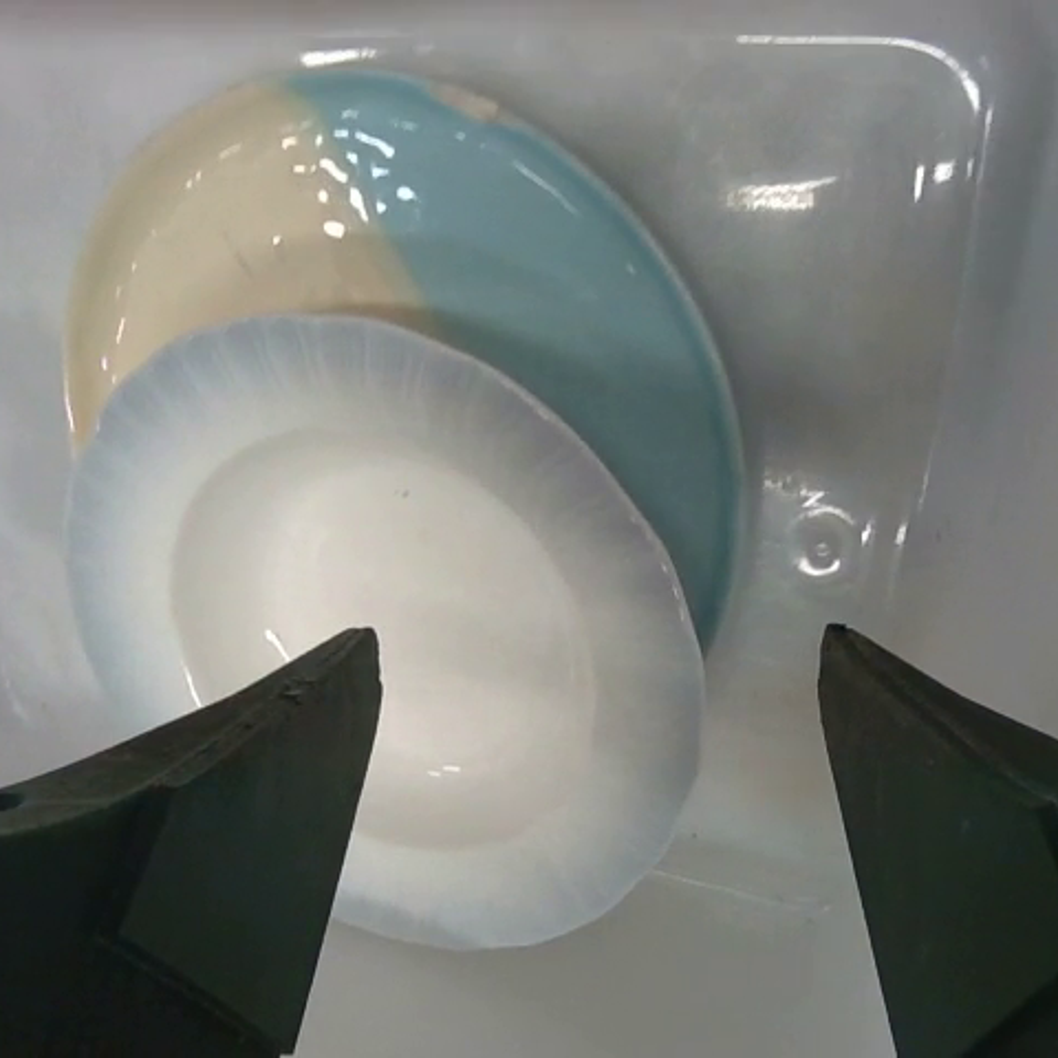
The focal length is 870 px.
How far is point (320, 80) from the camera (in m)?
0.206
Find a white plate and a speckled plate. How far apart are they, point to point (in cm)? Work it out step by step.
White plate: at (300, 479), depth ≈ 23.3 cm
Speckled plate: at (364, 192), depth ≈ 21.5 cm
Offset across the image ≈ 7.4 cm
Depth offset = 23.3 − 21.5 = 1.8 cm
Distance = √(offset across the image² + depth offset²) = √(7.4² + 1.8²) = 7.6 cm
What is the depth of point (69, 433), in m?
0.281
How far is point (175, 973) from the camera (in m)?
0.079
